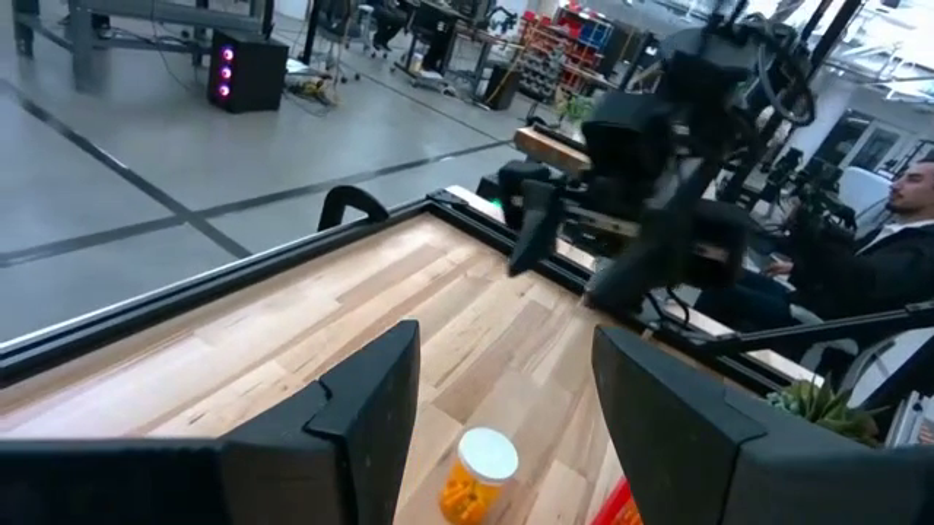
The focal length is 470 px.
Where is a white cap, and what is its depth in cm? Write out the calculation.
Pixel: (488, 454)
Edges: (465, 432), (510, 477)
Span in pixels = √((510 - 465)² + (477 - 432)²) = 64 px
Actual span ≈ 4.5 cm
Distance from the camera = focal length · actual span / span in pixels = 470 · 4.5 / 64 = 33.0 cm
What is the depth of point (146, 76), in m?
3.40
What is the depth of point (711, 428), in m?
0.07
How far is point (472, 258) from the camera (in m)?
0.74
